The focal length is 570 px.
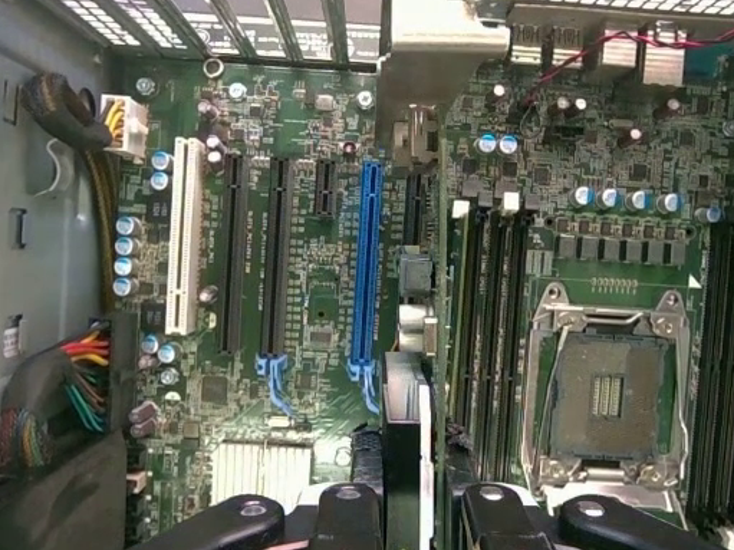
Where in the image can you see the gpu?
[410, 424]

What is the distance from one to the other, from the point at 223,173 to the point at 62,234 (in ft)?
0.232

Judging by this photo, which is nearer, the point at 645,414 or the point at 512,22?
the point at 512,22

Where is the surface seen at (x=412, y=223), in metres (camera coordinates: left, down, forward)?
(-0.021, -0.024, 0.258)

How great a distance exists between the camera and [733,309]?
25.7 centimetres

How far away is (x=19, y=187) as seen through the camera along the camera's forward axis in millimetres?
201

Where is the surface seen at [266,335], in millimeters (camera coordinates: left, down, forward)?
(46, 27, 259)

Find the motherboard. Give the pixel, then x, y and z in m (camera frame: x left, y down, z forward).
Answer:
[308, 280], at (0.027, 0.003, 0.261)

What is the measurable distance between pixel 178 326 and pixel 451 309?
121 millimetres

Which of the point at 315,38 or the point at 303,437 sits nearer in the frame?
the point at 315,38

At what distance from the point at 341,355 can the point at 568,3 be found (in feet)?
0.579

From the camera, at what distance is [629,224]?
0.258 m

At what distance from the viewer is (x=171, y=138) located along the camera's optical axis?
25.8 centimetres

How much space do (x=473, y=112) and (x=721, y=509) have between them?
22.0 centimetres

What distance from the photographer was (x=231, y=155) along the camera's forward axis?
253mm

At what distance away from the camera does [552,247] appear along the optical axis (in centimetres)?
25.9

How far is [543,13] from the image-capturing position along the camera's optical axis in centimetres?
22.7

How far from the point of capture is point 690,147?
0.846 ft

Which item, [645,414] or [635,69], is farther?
[645,414]
